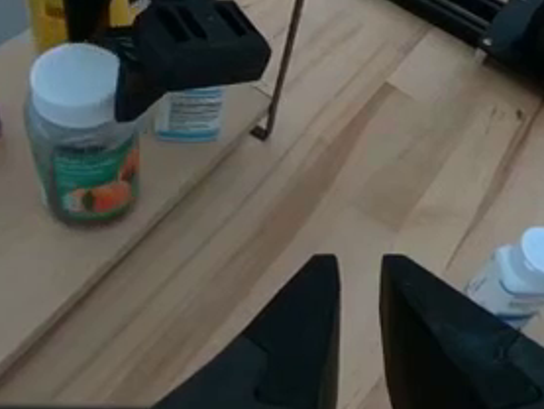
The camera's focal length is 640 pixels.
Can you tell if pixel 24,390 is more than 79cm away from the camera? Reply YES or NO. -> NO
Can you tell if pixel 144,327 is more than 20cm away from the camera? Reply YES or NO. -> YES
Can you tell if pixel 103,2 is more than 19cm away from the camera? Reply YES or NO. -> YES
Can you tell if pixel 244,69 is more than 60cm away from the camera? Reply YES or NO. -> NO
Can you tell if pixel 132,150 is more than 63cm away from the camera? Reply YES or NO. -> NO
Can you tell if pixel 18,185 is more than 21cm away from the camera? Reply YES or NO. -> YES
